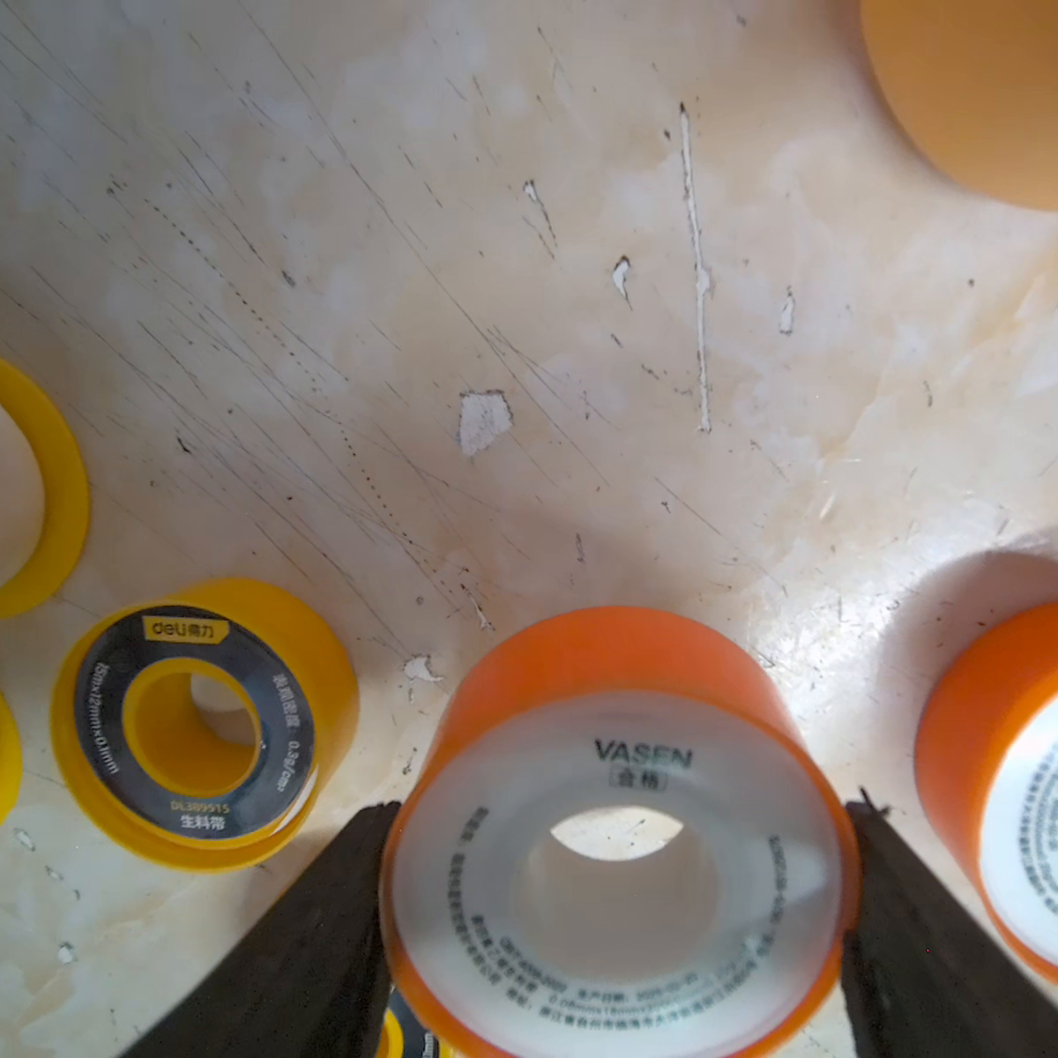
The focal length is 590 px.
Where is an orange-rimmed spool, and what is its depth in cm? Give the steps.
Position in the image: (515, 927)
Edge pixels: (391, 832), (852, 832)
Apparent size = 852 - 391 = 461 px
Physical size ≈ 6.3 cm
Distance from the camera = focal length × physical size / apparent size = 590 × 6.3 / 461 = 8.1 cm
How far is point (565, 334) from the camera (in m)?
0.120
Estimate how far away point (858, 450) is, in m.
0.123
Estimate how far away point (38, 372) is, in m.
0.123
